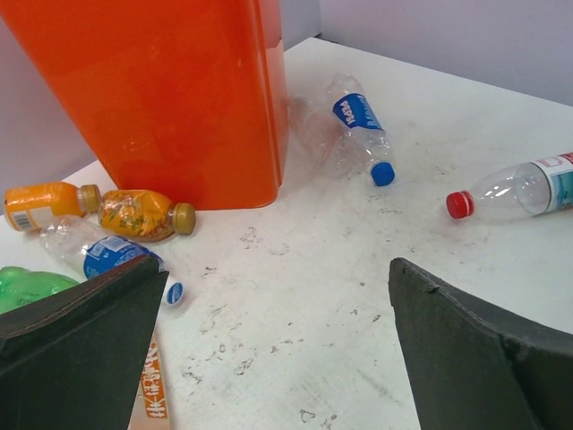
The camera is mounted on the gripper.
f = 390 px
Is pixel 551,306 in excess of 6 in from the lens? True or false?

True.

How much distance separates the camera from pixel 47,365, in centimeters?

7.8 cm.

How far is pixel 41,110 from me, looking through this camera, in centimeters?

59.3 cm.

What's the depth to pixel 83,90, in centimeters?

42.0 cm.

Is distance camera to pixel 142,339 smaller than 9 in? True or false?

True.

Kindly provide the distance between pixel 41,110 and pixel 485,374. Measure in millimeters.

691 mm.

